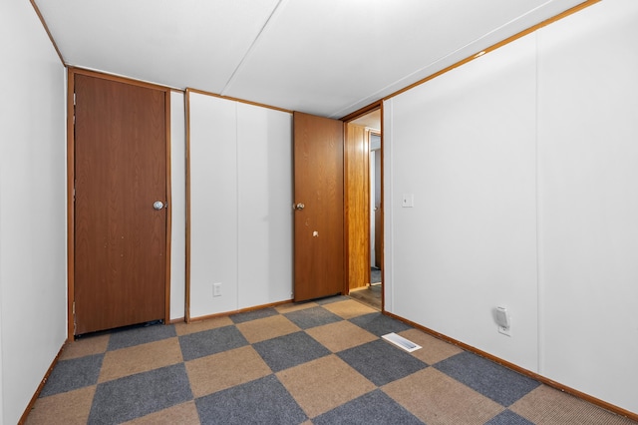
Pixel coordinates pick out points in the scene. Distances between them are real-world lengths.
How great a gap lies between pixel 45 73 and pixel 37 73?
0.59 ft

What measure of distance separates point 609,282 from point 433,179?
1.30 m

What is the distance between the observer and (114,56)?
2.23 meters

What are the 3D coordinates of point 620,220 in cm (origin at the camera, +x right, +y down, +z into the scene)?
(160, 4, 155)

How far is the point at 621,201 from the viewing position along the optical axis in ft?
5.07

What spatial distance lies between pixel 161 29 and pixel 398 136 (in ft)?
6.84

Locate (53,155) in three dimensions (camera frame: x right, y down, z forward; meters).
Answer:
(-1.86, -0.40, 2.05)

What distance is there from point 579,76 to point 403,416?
7.01ft

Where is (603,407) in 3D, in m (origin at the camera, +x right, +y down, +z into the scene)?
(1.55, 1.06, 1.59)

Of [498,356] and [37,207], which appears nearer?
[37,207]

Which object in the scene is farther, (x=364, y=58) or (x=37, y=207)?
(x=364, y=58)

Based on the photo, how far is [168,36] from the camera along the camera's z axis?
197cm

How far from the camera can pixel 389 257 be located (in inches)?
117

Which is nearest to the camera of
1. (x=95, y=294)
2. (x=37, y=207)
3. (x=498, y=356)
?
(x=37, y=207)

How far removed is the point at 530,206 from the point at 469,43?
3.96 ft

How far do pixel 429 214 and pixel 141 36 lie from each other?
255cm

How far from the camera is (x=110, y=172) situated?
254 centimetres

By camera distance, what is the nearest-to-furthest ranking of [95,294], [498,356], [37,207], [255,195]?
1. [37,207]
2. [498,356]
3. [95,294]
4. [255,195]

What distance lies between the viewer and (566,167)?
1741 millimetres

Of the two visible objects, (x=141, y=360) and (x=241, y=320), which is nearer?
(x=141, y=360)

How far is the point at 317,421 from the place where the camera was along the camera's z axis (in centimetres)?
151

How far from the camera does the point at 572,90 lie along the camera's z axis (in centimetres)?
170

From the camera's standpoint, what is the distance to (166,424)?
1481 mm
